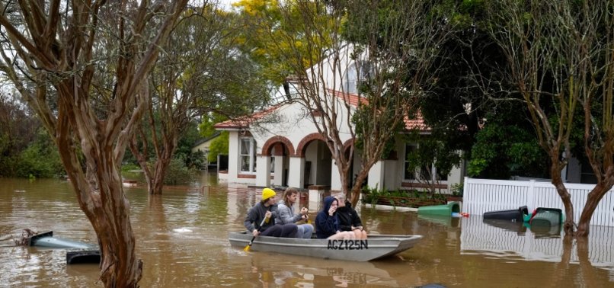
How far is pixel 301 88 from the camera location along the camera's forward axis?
23.0 metres

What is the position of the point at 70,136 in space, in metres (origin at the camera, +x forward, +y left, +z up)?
(7.64, 2.69, 0.08)

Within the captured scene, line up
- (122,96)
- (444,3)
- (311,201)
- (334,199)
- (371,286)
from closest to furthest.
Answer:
(122,96), (371,286), (334,199), (444,3), (311,201)

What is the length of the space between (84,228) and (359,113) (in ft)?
30.8

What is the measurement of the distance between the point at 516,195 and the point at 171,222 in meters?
10.8

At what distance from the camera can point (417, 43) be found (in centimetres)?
2000

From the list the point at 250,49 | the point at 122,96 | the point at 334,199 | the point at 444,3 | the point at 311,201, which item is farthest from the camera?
the point at 250,49

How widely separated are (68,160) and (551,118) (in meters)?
16.8

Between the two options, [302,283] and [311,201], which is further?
[311,201]

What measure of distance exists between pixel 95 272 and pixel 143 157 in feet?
53.3

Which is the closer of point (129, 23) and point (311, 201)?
point (129, 23)

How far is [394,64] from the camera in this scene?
20.8 meters

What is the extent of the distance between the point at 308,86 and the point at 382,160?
7.59 m

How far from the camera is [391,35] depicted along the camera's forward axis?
792 inches

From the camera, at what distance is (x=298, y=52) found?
22.5m

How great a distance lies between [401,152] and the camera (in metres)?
30.7

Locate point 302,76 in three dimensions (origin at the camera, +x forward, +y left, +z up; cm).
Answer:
(2277, 17, 229)

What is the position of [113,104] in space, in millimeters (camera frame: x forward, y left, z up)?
(7656, 2202, 456)

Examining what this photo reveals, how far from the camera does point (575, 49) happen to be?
16672 millimetres

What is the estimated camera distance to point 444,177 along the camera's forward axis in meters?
29.4

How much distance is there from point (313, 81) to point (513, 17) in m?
6.60

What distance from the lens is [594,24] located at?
17.8 metres

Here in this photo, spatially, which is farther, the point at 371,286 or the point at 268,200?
the point at 268,200
